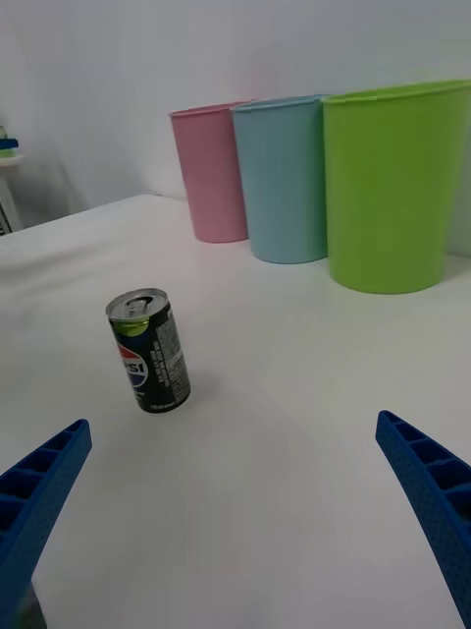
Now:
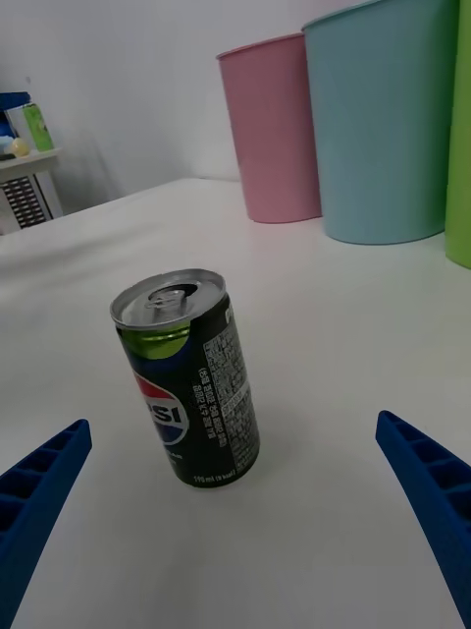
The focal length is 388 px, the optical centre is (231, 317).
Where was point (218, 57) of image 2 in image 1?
[170, 115]
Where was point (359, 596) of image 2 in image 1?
[233, 451]
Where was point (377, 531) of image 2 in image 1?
[247, 425]
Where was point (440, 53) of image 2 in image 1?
[317, 140]
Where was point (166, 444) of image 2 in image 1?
[134, 386]
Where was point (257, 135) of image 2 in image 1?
[200, 176]
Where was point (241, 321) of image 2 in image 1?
[184, 319]
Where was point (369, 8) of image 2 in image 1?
[270, 109]
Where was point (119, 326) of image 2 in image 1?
[110, 319]
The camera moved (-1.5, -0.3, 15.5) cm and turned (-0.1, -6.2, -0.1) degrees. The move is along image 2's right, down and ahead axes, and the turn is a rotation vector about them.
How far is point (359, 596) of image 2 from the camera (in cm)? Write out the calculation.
In image 1: (233, 451)
Lens distortion: small
Corrected for the turn = (233, 451) rotated by (0.1, 6.2, 0.1) degrees = (275, 451)
Shift in y = 451 − 596 = -145 px
Pixels from centre = 451 − 317 = 134 px
Depth = (focal length × move down − pixels from centre × move ahead) / shift = (388 × (-0.3) − 134 × 15.5) / (-145) = (-116.4 − 2077) / (-145) = -2193.4 / (-145) = 15.1 cm
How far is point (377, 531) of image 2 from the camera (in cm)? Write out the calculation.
In image 1: (247, 425)
Lens distortion: small
Corrected for the turn = (247, 425) rotated by (0.1, 6.2, 0.1) degrees = (289, 425)
Shift in y = 425 − 531 = -106 px
Pixels from centre = 425 − 317 = 108 px
Depth = (focal length × move down − pixels from centre × move ahead) / shift = (388 × (-0.3) − 108 × 15.5) / (-106) = (-116.4 − 1674) / (-106) = -1790.4 / (-106) = 16.9 cm
